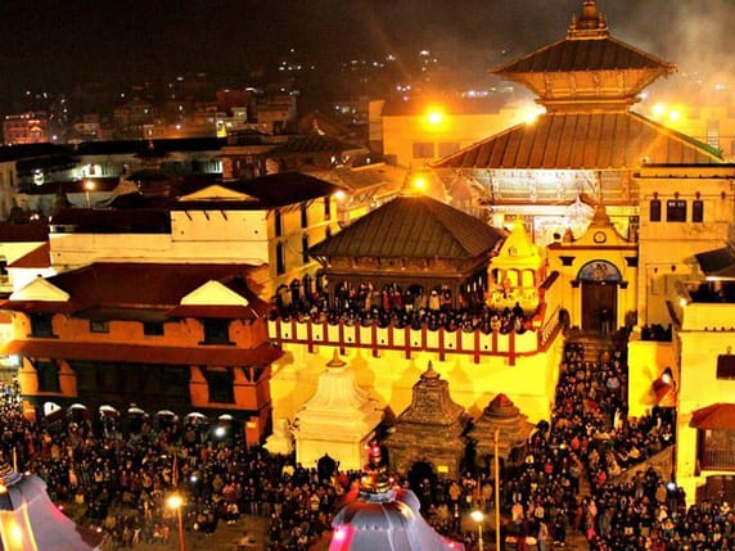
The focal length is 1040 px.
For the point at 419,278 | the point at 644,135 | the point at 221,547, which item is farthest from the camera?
the point at 644,135

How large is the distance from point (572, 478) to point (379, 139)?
160ft

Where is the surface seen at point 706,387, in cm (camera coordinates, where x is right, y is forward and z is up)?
(818, 2492, -270)

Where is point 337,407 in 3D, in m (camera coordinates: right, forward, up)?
(-0.80, 27.42, -3.50)

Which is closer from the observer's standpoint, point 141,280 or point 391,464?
point 391,464

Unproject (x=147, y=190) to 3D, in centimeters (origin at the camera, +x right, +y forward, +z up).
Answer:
(-1163, 5477, 448)

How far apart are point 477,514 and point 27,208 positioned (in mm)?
50015

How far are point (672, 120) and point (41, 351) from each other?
37061 mm

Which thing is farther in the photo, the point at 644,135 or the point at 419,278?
the point at 644,135

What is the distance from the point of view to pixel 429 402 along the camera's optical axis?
26.3 metres

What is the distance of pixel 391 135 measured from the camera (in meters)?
60.4

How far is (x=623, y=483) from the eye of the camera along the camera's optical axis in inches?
968

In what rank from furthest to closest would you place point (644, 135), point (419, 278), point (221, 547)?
point (644, 135)
point (419, 278)
point (221, 547)

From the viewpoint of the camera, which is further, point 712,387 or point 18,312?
point 18,312

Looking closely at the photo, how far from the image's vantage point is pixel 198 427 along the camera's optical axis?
31050mm

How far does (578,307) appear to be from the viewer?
3388cm

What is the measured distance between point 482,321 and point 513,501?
6690mm

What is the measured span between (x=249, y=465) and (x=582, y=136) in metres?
19.0

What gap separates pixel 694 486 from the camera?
984 inches

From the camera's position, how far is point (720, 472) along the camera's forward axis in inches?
970

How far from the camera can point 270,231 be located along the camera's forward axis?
1361 inches

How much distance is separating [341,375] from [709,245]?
40.9 ft

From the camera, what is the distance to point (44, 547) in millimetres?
16236
